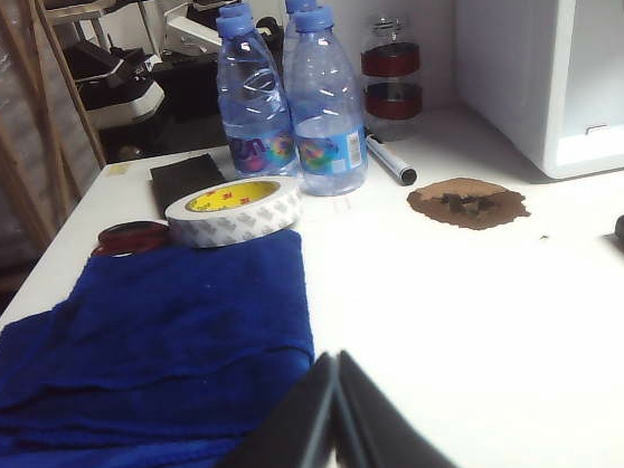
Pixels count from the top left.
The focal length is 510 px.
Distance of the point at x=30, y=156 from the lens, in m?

about 1.620 m

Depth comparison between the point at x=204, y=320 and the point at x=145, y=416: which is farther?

the point at x=204, y=320

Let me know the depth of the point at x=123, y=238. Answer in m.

about 0.448 m

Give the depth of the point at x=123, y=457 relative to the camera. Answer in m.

about 0.254 m

